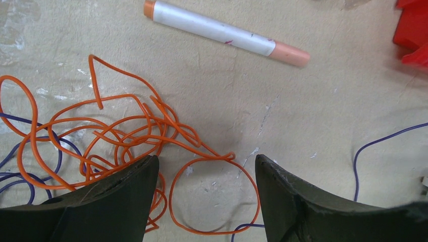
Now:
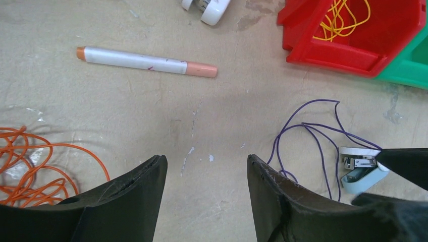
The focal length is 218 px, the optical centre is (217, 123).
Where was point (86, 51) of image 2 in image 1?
[156, 7]
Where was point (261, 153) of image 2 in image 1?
[332, 167]
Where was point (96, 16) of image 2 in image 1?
out of view
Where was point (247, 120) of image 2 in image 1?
[326, 126]
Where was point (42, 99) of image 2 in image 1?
[95, 60]
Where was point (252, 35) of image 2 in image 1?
[359, 17]
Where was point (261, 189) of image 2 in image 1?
on the gripper
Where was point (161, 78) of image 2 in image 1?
[237, 57]
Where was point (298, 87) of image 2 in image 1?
[396, 95]
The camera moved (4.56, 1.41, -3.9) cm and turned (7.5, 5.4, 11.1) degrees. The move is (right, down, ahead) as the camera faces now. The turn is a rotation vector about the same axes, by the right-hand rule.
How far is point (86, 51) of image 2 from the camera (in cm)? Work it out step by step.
In image 1: (156, 7)
Lens distortion: small
With the camera's turn undone = (156, 7) rotated by (-7.5, -5.4, -11.1) degrees = (119, 53)
Disparity in x = 119 - 86 = 33 px
Pixels from centre = 119 - 217 = -98 px
Depth = (focal length * move right - pixels from centre * move ahead) / disparity = (218 * 4.56 - (-98) * (-3.9)) / 33 = (994.08 - 382.2) / 33 = 611.88 / 33 = 18.5 cm
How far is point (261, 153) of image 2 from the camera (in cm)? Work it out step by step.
In image 1: (332, 167)
Lens distortion: small
With the camera's turn undone = (332, 167) rotated by (-7.5, -5.4, -11.1) degrees = (319, 174)
Disparity in x = 319 - 261 = 58 px
Pixels from centre = 319 - 217 = 102 px
Depth = (focal length * move right - pixels from centre * move ahead) / disparity = (218 * 4.56 - 102 * (-3.9)) / 58 = (994.08 - (-397.8)) / 58 = 1391.88 / 58 = 24.0 cm
